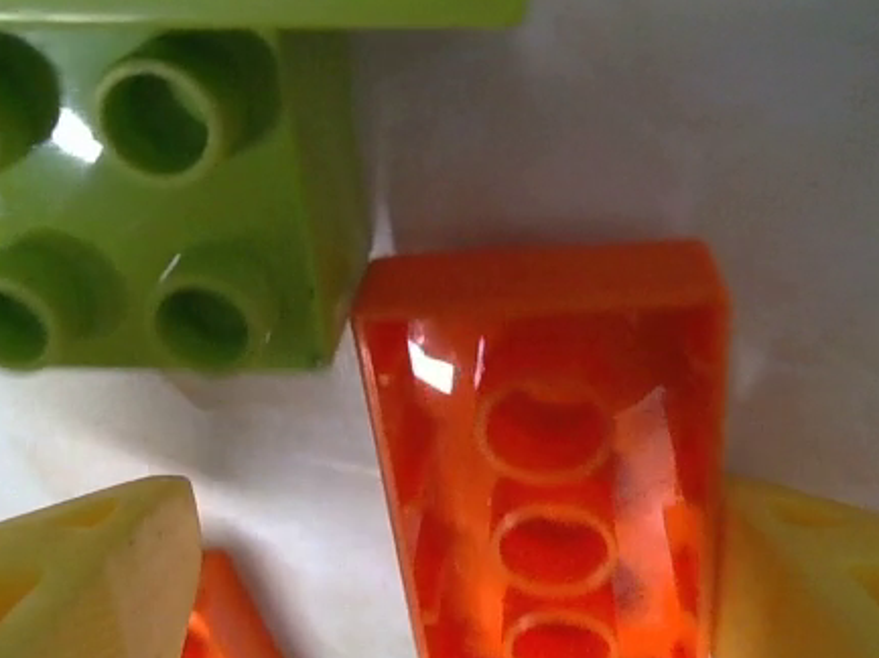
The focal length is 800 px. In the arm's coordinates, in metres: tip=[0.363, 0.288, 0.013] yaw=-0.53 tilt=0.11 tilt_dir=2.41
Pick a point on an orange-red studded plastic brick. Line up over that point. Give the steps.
Orange-red studded plastic brick: pixel (543, 409)
Going straight down, the gripper lands at: (446, 515)
Gap right in the image: about 0.010 m
Gap up in the image: about 0.021 m
Image right, in the arm's axes = (cos(yaw), sin(yaw)) = (cos(-0.53), sin(-0.53)) = (0.863, -0.506)
Image up, in the arm's axes = (-sin(yaw), cos(yaw)) = (0.506, 0.863)
Move = gap right * image right + gap up * image up = 0.010 * (0.863, -0.506) + 0.021 * (0.506, 0.863) = (0.019, 0.013) m
Target = tip + move = (0.363, 0.288) + (0.019, 0.013) = (0.382, 0.301) m
Distance to move = sqrt(0.019^2 + 0.013^2) = 0.023 m
Already lined up (within 0.02 m)? 0.023 >= 0.02, so no
